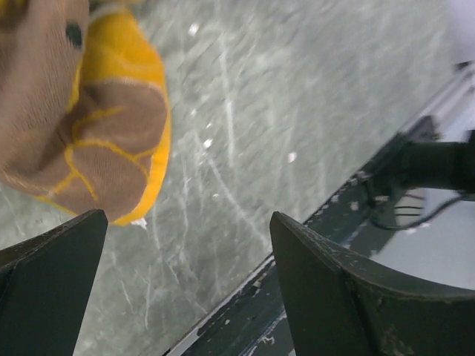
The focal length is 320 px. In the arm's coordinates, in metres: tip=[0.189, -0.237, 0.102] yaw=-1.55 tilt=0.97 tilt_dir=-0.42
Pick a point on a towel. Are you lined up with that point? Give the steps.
Towel: pixel (46, 74)
Where the gripper would land if lowered straight down: (130, 201)
Offset right in the image ≈ -0.055 m
Offset up in the image ≈ 0.068 m
Image right, in the arm's axes = (cos(yaw), sin(yaw)) = (cos(-1.55), sin(-1.55)) = (0.021, -1.000)
Image up, in the arm's axes = (-sin(yaw), cos(yaw)) = (1.000, 0.021)
Move = offset right × image right + offset up × image up = -0.055 × (0.021, -1.000) + 0.068 × (1.000, 0.021) = (0.067, 0.056) m
Goal = tip + move = (0.189, -0.237) + (0.067, 0.056) = (0.256, -0.181) m
Distance to move = √(0.067² + 0.056²) = 0.087 m
Lined up (within 0.02 m)? 0.087 ≥ 0.02, so no
